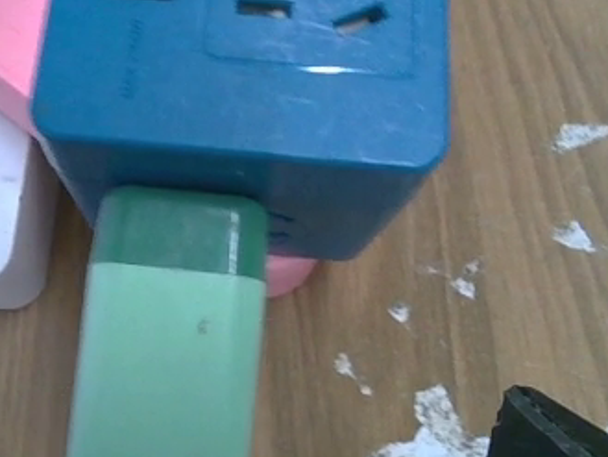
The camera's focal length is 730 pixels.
(1) Of pixel (551, 430) and pixel (165, 250), which one is farther from the camera?
Solution: Pixel (165, 250)
(2) Of pixel (4, 404) and pixel (422, 43), which one is farther from the camera?
Solution: Pixel (4, 404)
(3) Of pixel (17, 380) and pixel (398, 148), which one is farther from the camera?
Solution: Pixel (17, 380)
(4) How far is pixel (300, 274) from me, looking through this camera? Measure in centimetres.
Solution: About 17.8 centimeters
(5) How far are pixel (422, 43) and pixel (165, 250) from each other? Measure in centimetres.
Solution: About 4.8 centimeters
